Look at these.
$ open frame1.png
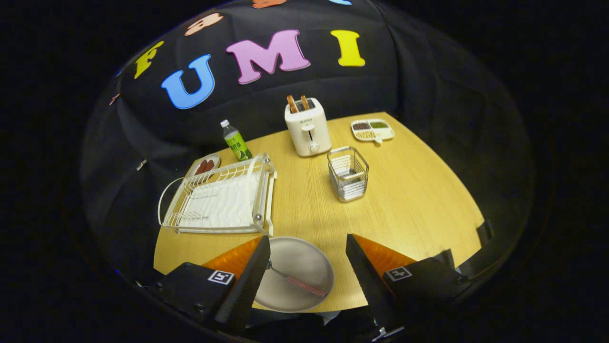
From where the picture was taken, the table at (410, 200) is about 30.8 centimetres away.
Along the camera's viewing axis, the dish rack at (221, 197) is 45.9 centimetres out.
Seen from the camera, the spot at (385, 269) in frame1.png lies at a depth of 7.3 centimetres.
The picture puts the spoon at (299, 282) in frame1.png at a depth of 22.6 centimetres.
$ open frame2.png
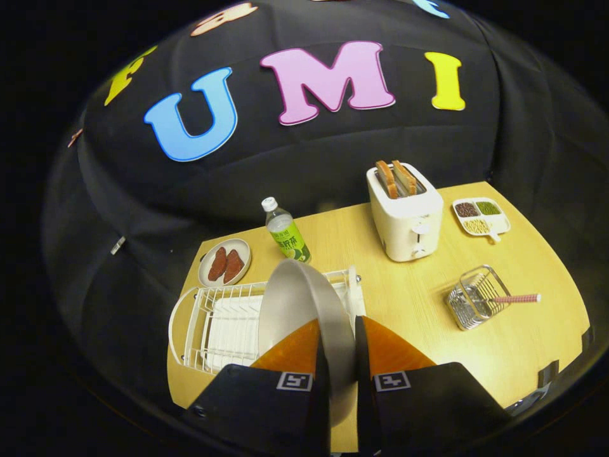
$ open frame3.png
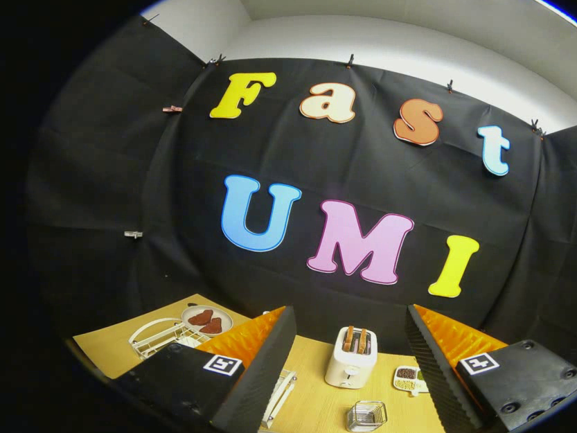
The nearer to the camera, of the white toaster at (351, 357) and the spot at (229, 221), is the white toaster at (351, 357).
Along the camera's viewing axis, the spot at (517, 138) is 60.5 centimetres out.
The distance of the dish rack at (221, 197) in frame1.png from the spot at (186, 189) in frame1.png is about 27.1 centimetres.
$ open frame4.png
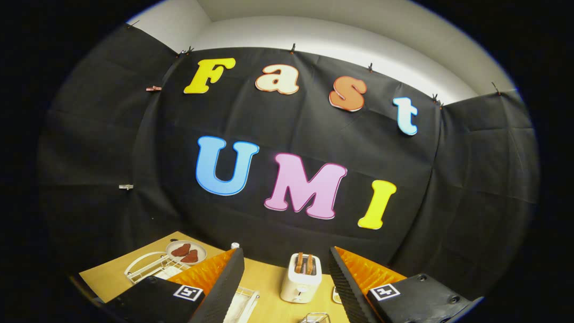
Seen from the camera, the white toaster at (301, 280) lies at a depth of 43.5 centimetres.
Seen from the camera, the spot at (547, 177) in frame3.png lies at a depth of 51.6 centimetres.
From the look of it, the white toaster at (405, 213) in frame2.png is 32.6 centimetres from the camera.
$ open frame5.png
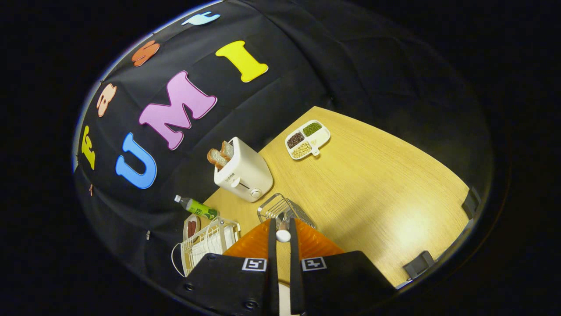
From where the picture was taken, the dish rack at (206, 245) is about 43.7 centimetres away.
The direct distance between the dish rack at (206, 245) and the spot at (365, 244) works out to 58.0 centimetres.
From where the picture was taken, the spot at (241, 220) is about 43.2 centimetres away.
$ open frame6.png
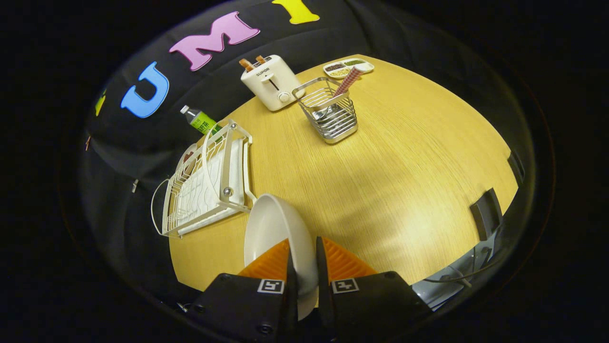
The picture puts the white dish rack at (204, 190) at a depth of 37.5 centimetres.
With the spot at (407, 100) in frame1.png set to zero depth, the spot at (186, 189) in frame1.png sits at -16.0 centimetres.
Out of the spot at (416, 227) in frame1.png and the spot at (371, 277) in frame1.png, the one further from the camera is the spot at (416, 227) in frame1.png.
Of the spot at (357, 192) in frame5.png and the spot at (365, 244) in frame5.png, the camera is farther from the spot at (357, 192) in frame5.png.
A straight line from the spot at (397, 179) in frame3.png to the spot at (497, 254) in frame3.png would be 60.4 centimetres long.
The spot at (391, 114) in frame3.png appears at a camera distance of 78.0 centimetres.
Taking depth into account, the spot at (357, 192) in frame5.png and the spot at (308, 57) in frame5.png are 80.0 centimetres apart.
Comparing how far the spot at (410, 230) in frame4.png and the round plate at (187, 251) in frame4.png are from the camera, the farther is the spot at (410, 230) in frame4.png.
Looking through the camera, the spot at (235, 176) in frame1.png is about 52.0 centimetres away.
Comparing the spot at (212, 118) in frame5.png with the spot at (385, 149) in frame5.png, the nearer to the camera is the spot at (385, 149) in frame5.png.
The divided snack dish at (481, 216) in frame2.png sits 40.1 centimetres from the camera.
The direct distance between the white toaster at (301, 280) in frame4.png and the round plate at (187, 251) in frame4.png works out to 53.6 centimetres.
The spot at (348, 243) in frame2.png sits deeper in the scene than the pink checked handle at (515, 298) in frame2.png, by 35.1 centimetres.
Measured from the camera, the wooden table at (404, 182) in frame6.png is 18.7 centimetres away.
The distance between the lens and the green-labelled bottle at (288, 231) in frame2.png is 43.1 centimetres.
